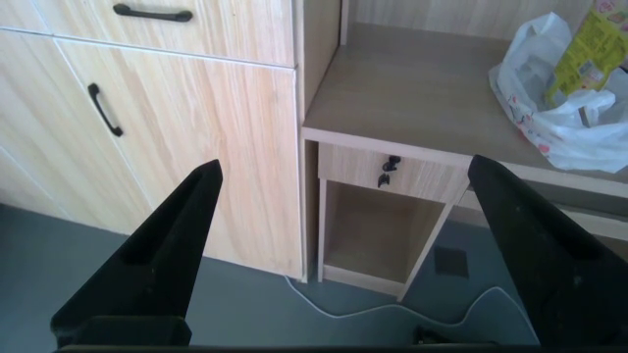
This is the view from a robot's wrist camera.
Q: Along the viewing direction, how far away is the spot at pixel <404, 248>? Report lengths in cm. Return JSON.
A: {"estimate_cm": 98.9}
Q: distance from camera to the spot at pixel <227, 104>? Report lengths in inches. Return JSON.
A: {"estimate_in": 21.5}
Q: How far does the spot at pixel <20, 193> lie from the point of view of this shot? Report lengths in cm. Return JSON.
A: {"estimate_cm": 101.8}
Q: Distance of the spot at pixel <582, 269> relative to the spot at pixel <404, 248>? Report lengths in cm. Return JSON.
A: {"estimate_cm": 95.5}
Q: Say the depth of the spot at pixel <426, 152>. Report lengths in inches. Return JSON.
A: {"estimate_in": 20.6}
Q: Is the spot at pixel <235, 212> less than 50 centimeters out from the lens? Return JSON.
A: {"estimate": false}
